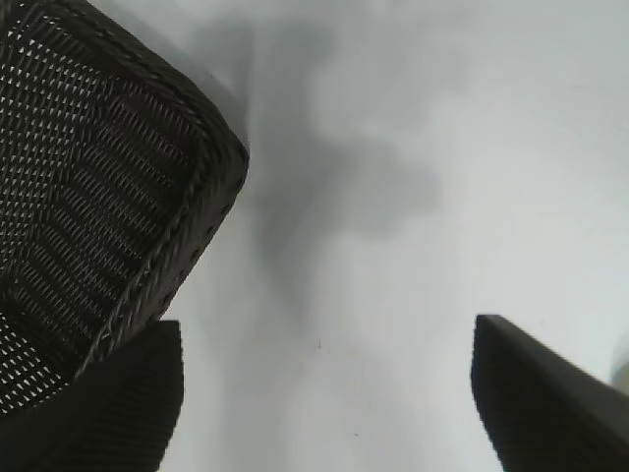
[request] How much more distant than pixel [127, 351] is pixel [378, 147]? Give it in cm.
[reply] Approximately 23.4 centimeters.
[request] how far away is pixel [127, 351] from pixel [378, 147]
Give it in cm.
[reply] Approximately 25.8 centimeters.
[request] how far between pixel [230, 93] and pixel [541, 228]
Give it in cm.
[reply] Approximately 23.1 centimeters.
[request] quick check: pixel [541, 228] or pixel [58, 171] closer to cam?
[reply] Pixel [541, 228].
